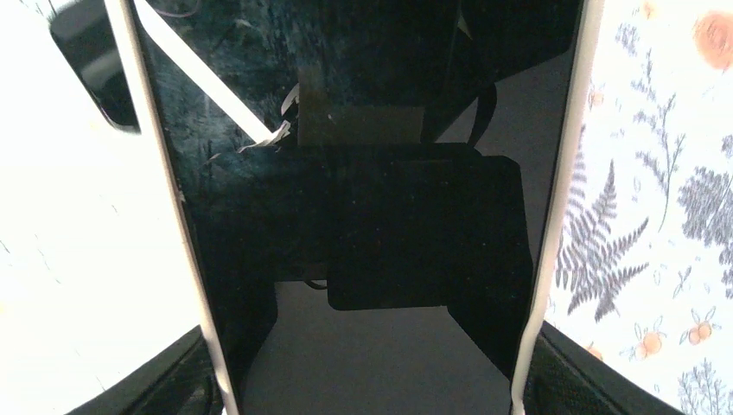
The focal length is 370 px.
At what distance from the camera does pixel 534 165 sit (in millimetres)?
69

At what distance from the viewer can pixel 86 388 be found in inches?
7.49

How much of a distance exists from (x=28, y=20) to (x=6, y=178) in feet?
0.265

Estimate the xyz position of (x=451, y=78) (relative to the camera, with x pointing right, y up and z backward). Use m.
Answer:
(0.014, 0.023, -0.063)

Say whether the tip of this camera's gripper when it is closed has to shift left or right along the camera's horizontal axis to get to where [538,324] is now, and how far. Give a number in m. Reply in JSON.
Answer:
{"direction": "right", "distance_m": 0.035}

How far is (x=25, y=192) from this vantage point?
187mm

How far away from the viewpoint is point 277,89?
62 mm

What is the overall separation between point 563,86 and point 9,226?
0.816ft

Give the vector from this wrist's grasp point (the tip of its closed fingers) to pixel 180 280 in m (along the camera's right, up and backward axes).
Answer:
(-0.102, -0.003, -0.101)

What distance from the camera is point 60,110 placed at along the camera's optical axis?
18.8 centimetres

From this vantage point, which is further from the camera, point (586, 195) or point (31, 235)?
point (586, 195)

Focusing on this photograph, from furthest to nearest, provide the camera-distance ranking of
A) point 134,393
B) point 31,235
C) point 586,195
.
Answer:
point 586,195
point 31,235
point 134,393

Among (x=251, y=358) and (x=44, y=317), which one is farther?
(x=44, y=317)

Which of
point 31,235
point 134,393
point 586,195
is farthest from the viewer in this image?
point 586,195

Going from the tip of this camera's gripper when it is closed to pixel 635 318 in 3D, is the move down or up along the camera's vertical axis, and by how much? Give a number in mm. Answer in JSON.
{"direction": "down", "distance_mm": 33}

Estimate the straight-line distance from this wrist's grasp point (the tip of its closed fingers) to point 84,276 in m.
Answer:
0.176

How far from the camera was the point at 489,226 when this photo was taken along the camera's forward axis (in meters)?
0.072

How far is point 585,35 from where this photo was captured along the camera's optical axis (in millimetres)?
60

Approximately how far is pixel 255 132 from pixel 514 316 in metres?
0.064

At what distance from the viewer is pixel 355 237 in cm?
7.2

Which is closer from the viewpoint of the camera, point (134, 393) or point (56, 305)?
point (134, 393)

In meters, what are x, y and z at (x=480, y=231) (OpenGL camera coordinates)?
(0.022, -0.004, -0.072)

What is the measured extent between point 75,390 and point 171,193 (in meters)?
0.195

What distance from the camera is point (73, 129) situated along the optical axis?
0.189 metres

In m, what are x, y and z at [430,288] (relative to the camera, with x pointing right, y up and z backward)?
(0.013, -0.016, -0.077)

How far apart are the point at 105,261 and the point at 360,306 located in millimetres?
177

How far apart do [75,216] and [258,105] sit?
0.185 meters
